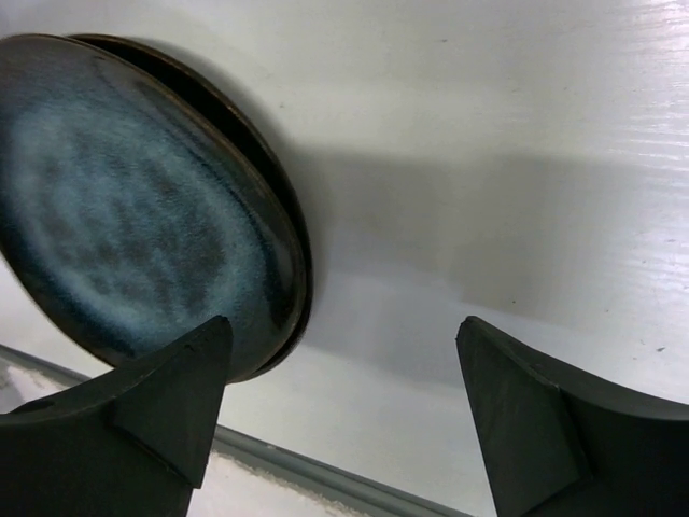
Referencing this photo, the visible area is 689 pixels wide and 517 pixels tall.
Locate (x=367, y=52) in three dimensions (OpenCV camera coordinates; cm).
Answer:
(0.5, -6.8, 13.5)

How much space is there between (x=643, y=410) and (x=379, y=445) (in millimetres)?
172

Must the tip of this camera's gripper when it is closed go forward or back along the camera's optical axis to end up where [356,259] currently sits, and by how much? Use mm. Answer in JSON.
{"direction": "forward", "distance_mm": 23}

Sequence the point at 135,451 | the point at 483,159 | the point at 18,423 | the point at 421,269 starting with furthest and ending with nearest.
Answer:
the point at 421,269 > the point at 483,159 > the point at 135,451 > the point at 18,423

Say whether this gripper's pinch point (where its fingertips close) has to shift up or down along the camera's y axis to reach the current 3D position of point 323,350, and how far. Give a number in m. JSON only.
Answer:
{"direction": "down", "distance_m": 0.020}

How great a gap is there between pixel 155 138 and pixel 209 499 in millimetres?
282

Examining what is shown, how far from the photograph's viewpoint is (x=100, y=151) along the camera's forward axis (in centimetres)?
17.5

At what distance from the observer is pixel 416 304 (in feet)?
0.558

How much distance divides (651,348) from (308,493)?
21.0 centimetres

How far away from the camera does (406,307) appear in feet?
0.567

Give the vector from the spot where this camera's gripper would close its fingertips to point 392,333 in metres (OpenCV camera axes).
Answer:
(0.020, 0.008, 0.033)

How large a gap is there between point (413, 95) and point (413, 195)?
0.109 ft

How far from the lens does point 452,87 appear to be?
12.9 centimetres

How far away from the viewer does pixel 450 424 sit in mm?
192

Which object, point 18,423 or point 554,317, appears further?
point 554,317

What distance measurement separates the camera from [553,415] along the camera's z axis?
8.3 cm

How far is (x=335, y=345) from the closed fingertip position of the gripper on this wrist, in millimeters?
53

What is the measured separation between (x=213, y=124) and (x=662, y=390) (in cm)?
18.1

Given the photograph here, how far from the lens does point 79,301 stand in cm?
23.4

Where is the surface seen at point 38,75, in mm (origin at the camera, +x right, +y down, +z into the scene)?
(-122, -73, 163)

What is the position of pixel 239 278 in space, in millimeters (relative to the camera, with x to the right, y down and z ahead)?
(-46, 6, 174)

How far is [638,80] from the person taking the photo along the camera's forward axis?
110 millimetres

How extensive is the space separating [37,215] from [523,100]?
0.234 m

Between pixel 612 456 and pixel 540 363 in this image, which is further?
pixel 540 363

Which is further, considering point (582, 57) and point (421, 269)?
point (421, 269)

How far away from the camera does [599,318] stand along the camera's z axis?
142mm

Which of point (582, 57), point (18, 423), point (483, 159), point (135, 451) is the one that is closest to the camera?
point (18, 423)
